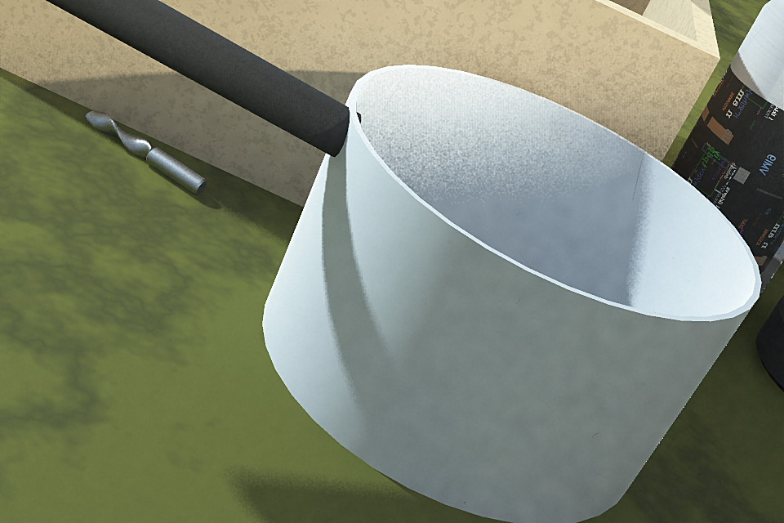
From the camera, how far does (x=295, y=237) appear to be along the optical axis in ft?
2.017

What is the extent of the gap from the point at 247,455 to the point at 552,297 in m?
0.138

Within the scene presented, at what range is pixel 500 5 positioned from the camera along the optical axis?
2.228ft

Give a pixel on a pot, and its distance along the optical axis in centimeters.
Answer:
[452,314], 53.2 centimeters

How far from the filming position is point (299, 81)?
0.569m

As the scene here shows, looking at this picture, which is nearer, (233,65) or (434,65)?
(233,65)

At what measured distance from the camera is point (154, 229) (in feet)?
2.170

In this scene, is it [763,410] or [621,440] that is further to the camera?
[763,410]

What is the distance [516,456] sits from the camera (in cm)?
55.7

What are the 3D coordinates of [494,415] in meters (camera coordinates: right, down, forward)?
(0.041, 0.062, 0.547)

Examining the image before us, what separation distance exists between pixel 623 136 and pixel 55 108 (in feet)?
0.981

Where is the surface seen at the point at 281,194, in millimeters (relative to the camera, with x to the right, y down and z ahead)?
(-60, -36, 743)

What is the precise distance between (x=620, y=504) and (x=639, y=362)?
4.32 inches

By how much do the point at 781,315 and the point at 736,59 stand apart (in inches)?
6.27

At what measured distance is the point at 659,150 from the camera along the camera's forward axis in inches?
27.49

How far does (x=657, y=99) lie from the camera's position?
0.687m

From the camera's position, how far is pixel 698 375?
0.578 metres

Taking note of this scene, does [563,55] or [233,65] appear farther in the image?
[563,55]
